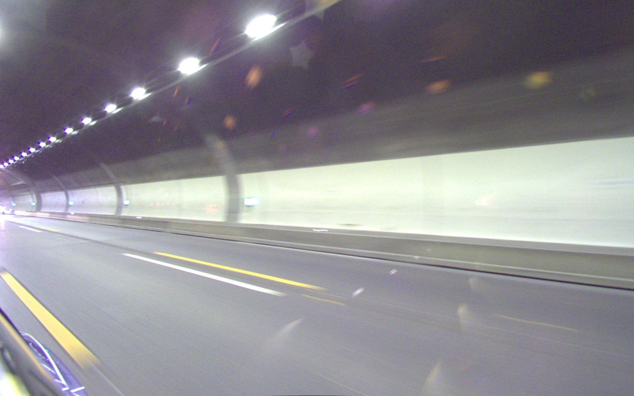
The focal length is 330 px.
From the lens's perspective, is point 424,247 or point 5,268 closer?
point 5,268

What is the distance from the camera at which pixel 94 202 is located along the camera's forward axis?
38973 millimetres

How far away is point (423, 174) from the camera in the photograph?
12.7 metres

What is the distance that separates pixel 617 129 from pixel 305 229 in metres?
12.0

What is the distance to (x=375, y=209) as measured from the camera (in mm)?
14143

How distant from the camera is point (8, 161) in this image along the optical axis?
4428 cm

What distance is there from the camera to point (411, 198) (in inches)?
516

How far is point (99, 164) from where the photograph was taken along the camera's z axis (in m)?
31.5

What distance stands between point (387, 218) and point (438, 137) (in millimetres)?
3863

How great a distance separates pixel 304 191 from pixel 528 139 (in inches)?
384

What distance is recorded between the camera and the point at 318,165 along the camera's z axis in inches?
619

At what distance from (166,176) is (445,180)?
21.1m

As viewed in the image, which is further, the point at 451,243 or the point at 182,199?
the point at 182,199

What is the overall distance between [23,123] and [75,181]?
15791 millimetres

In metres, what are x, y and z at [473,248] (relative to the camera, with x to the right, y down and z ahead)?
(5.55, 1.72, 11.35)

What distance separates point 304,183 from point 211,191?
8.57 metres

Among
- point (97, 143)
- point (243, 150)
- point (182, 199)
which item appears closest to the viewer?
point (243, 150)

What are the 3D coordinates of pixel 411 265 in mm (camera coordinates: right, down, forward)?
(2214, 1483, 7355)

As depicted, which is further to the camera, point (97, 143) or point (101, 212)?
point (101, 212)

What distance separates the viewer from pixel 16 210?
6881 cm

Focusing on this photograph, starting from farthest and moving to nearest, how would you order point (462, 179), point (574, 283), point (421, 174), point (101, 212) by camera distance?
1. point (101, 212)
2. point (421, 174)
3. point (462, 179)
4. point (574, 283)

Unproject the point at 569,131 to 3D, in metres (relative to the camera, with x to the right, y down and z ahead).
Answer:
(7.41, -1.82, 9.48)

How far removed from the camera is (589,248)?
9.37 meters
